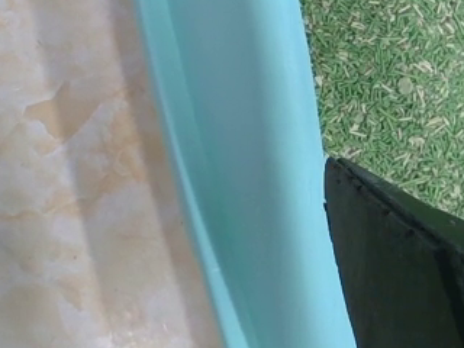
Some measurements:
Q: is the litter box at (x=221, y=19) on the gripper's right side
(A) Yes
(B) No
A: (A) Yes
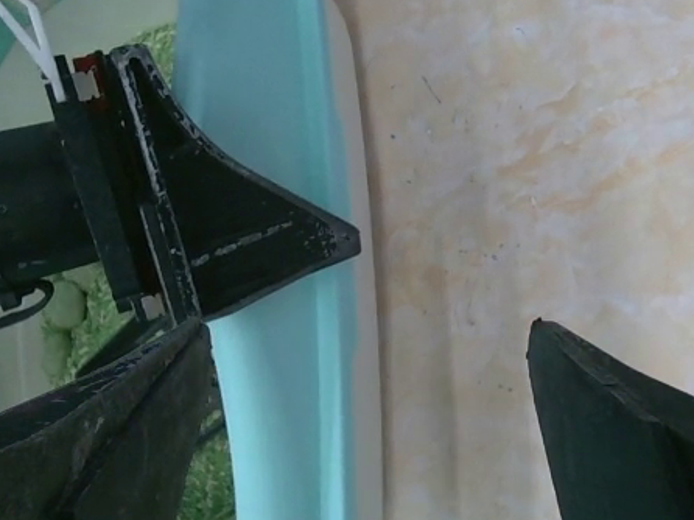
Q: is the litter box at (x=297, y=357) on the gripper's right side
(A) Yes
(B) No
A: (B) No
